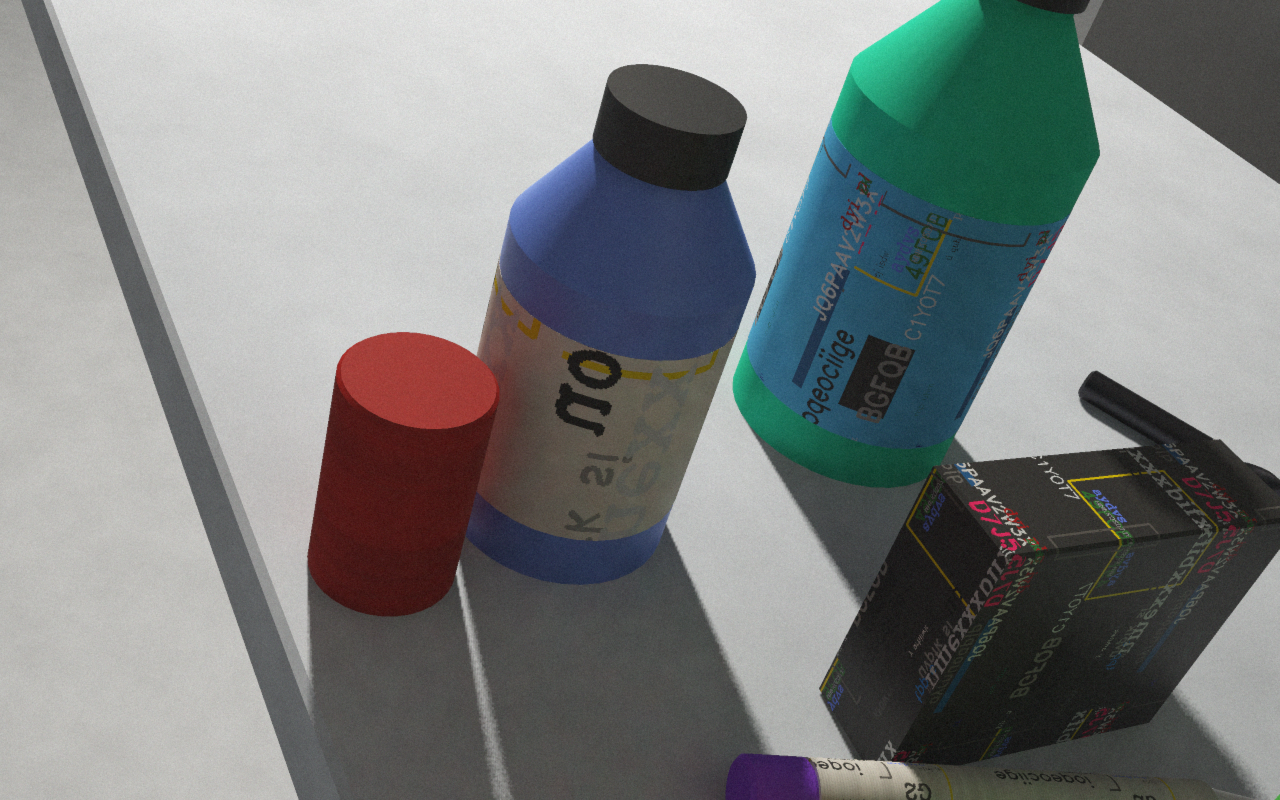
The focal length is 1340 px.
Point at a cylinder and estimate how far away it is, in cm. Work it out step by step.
Position in the image: (399, 471)
Edges: (361, 611), (430, 335)
Span in pixels = √((430 - 361)² + (611 - 335)²) = 284 px
Actual span ≈ 6.3 cm
Distance from the camera = focal length × actual span / span in pixels = 1340 × 6.3 / 284 = 29.7 cm
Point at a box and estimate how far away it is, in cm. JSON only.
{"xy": [1048, 599], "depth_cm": 27.2}
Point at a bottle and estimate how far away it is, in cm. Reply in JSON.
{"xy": [612, 330], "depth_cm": 27.7}
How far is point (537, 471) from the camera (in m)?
0.30
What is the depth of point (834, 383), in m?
0.37
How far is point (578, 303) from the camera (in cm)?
27.6
